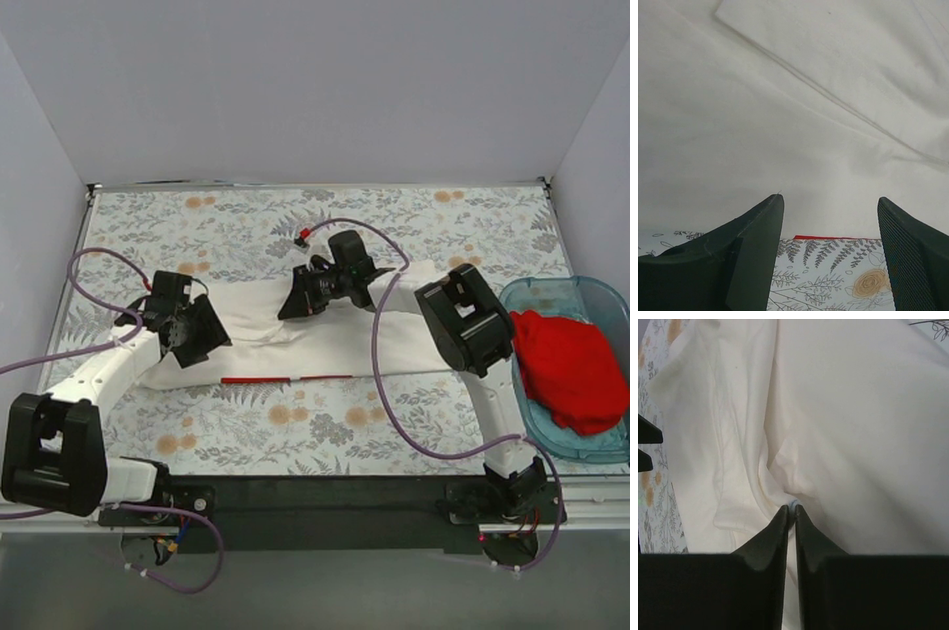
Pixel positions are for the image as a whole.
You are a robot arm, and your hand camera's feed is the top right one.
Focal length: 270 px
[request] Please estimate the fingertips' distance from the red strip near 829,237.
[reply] Measured at the fingertips, my distance to the red strip near 829,237 is 9.0 cm.
